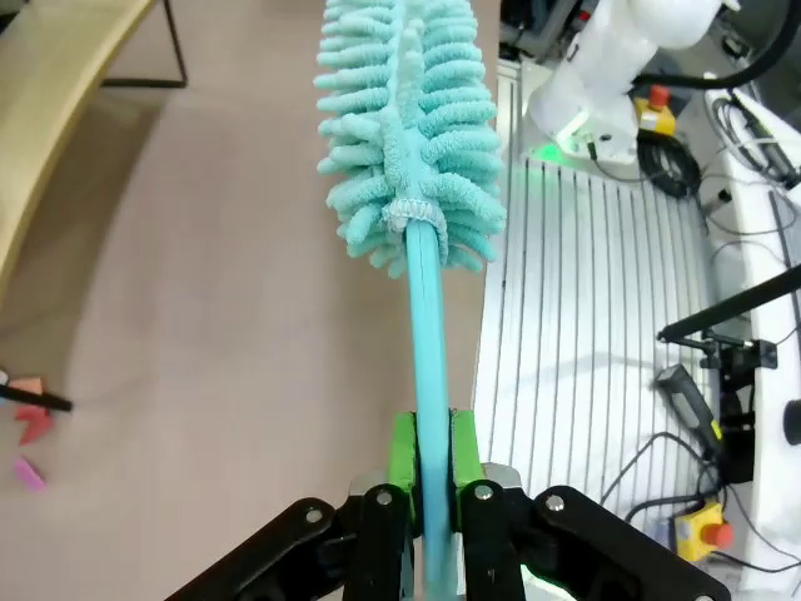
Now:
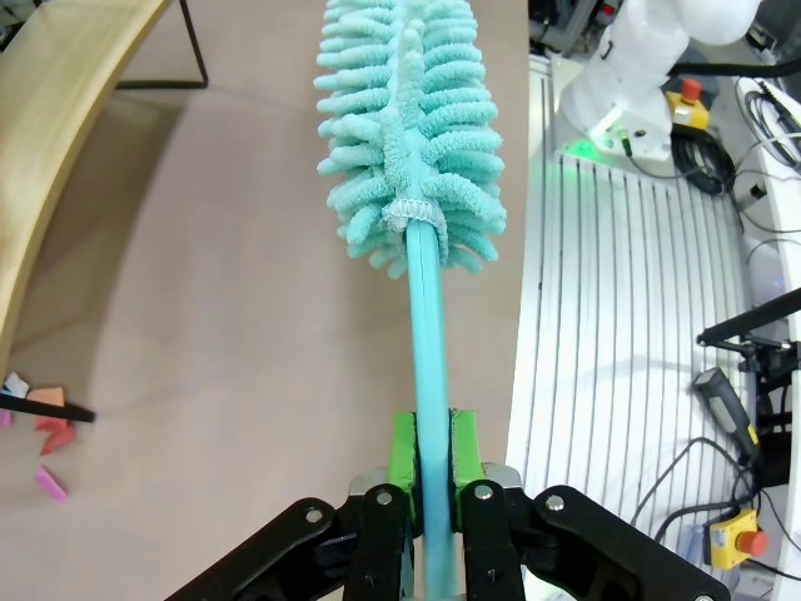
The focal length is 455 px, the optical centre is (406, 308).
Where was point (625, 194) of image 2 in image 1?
[589, 196]
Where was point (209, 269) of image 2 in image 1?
[183, 263]
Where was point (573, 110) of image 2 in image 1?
[541, 115]
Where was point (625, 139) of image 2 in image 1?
[590, 143]
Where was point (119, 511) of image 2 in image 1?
[95, 498]
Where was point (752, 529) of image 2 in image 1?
[717, 521]
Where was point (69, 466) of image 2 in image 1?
[47, 456]
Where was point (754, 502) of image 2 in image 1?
[719, 496]
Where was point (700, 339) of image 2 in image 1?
[661, 336]
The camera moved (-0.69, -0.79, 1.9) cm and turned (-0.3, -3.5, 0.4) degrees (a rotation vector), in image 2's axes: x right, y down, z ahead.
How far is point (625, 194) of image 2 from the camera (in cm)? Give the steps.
Match in image 1: (589, 196)
Lens distortion: too large to triangulate
Depth ≈ 67.4 cm
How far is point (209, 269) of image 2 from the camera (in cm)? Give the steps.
Match in image 1: (183, 263)
Lens distortion: too large to triangulate
Depth ≈ 41.3 cm
